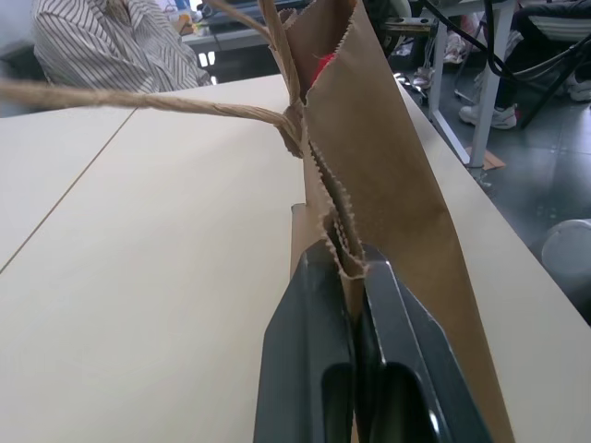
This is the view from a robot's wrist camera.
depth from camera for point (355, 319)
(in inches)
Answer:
Roughly 3 in from the viewpoint.
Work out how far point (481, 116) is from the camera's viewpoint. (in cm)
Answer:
I'd estimate 112 cm.
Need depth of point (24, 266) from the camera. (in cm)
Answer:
Around 32 cm.
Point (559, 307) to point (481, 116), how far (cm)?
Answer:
Close to 108 cm.
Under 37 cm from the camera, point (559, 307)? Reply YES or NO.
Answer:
YES.
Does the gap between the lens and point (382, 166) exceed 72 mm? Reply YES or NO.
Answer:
YES.
